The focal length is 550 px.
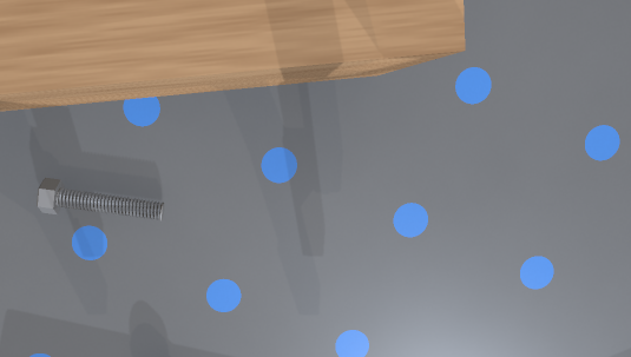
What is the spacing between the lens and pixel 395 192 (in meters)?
0.178

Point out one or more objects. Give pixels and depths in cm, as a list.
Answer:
- block (85, 10): 9.7 cm

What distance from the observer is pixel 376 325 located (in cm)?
18.2

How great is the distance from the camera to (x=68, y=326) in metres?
0.168

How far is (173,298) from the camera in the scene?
172mm

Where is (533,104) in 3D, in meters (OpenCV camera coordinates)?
(0.067, -0.023, 0.180)

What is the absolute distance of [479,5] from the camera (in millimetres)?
175

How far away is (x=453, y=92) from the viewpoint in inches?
6.95

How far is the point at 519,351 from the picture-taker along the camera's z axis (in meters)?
0.190

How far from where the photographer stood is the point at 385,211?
0.178 meters

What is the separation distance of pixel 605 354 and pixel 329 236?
0.333 feet

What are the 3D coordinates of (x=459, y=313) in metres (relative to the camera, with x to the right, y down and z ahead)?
(0.046, 0.044, 0.185)

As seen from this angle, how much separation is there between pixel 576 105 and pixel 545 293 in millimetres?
61
